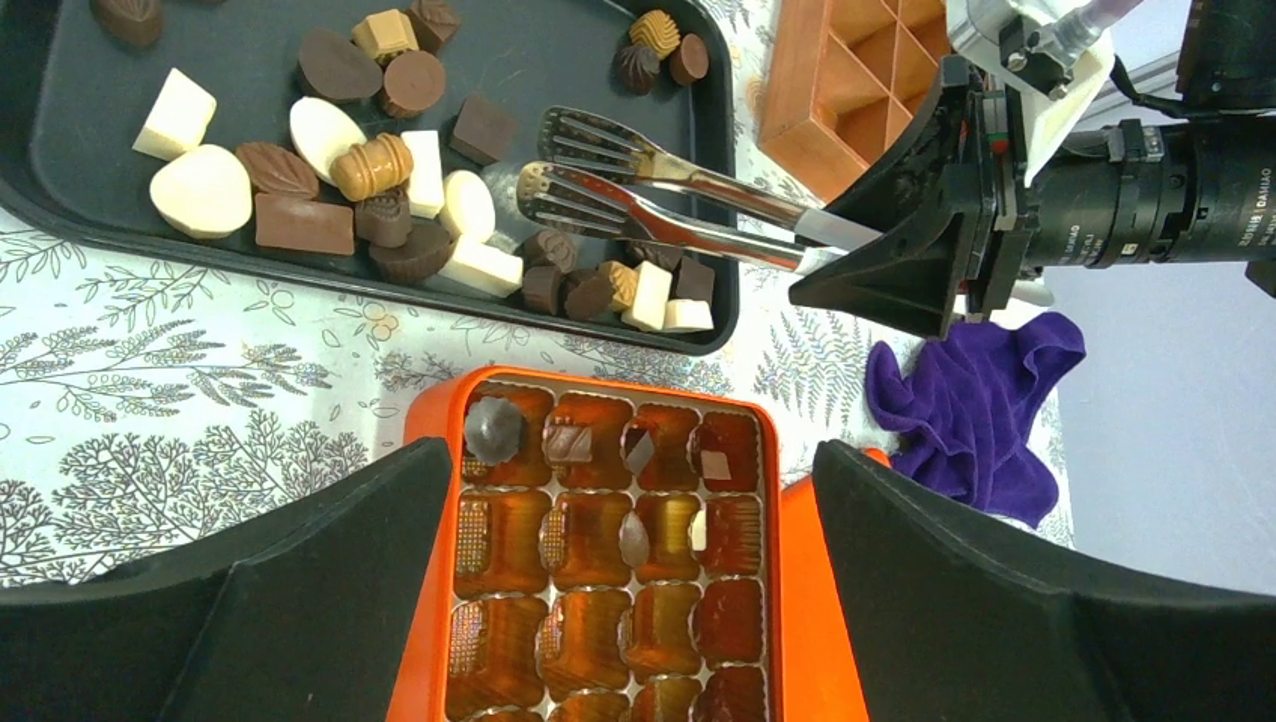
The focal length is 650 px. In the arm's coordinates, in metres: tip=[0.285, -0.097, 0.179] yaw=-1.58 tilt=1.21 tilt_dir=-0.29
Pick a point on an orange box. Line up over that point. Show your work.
Orange box: pixel (437, 414)
Where the gripper would land: (397, 485)
Error right in the picture ~ 0.001 m
Error up in the picture ~ 0.026 m
Picture right, in the arm's axes = (cos(yaw), sin(yaw)) = (cos(-1.58), sin(-1.58)) = (-0.009, -1.000)
Picture up, in the arm's axes = (-sin(yaw), cos(yaw)) = (1.000, -0.009)
Move = error right * picture right + error up * picture up = 0.001 * (-0.009, -1.000) + 0.026 * (1.000, -0.009) = (0.026, -0.001) m
Target = tip + move = (0.285, -0.097) + (0.026, -0.001) = (0.311, -0.098) m
Distance to move = sqrt(0.026**2 + (-0.001)**2) = 0.026 m
Lined up before the move (within 0.02 m)? 0.026 >= 0.02, so no
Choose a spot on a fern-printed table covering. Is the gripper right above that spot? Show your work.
Fern-printed table covering: pixel (209, 387)
Where the gripper would land: (397, 485)
Error right in the picture ~ -0.074 m
Error up in the picture ~ 0.033 m
Picture right, in the arm's axes = (cos(yaw), sin(yaw)) = (cos(-1.58), sin(-1.58)) = (-0.009, -1.000)
Picture up, in the arm's axes = (-sin(yaw), cos(yaw)) = (1.000, -0.009)
Move = error right * picture right + error up * picture up = -0.074 * (-0.009, -1.000) + 0.033 * (1.000, -0.009) = (0.034, 0.074) m
Target = tip + move = (0.285, -0.097) + (0.034, 0.074) = (0.319, -0.023) m
Distance to move = sqrt(0.034**2 + 0.074**2) = 0.081 m
Lined up (within 0.02 m)? 0.081 >= 0.02, so no
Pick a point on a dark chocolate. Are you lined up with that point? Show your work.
Dark chocolate: pixel (339, 71)
Where the gripper would land: (397, 485)
Error right in the picture ~ -0.049 m
Error up in the picture ~ 0.174 m
Picture right, in the arm's axes = (cos(yaw), sin(yaw)) = (cos(-1.58), sin(-1.58)) = (-0.009, -1.000)
Picture up, in the arm's axes = (-sin(yaw), cos(yaw)) = (1.000, -0.009)
Move = error right * picture right + error up * picture up = -0.049 * (-0.009, -1.000) + 0.174 * (1.000, -0.009) = (0.174, 0.047) m
Target = tip + move = (0.285, -0.097) + (0.174, 0.047) = (0.459, -0.050) m
Distance to move = sqrt(0.174**2 + 0.047**2) = 0.180 m
Lined up (within 0.02 m)? 0.180 >= 0.02, so no
